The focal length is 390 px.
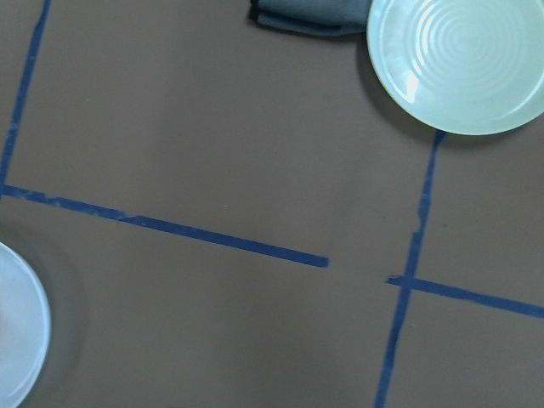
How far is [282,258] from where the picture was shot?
36.3 cm

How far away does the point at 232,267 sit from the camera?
365 millimetres

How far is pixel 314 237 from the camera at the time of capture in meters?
0.363

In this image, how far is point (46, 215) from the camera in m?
0.375

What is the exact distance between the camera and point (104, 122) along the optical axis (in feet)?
1.238

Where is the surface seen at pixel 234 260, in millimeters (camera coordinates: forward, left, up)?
(365, 36, -54)

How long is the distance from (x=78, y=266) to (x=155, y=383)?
0.430 feet

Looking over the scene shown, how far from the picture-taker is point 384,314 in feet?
1.165

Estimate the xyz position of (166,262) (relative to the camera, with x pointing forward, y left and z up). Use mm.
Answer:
(368, 100, -56)

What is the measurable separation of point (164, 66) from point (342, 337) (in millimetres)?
304

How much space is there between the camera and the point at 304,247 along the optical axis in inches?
14.27

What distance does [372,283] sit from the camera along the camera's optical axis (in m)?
0.357

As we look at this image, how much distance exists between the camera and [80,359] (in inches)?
14.42

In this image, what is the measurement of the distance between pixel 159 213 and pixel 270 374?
180mm

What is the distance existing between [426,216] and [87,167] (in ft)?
1.054

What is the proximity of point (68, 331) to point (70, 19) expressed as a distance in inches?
11.88

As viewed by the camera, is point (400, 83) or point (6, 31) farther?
point (6, 31)

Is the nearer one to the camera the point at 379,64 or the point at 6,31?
the point at 379,64

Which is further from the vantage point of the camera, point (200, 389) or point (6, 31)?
point (6, 31)

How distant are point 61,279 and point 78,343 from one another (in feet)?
0.205

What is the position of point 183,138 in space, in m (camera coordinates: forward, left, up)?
(0.373, 0.085, 0.061)
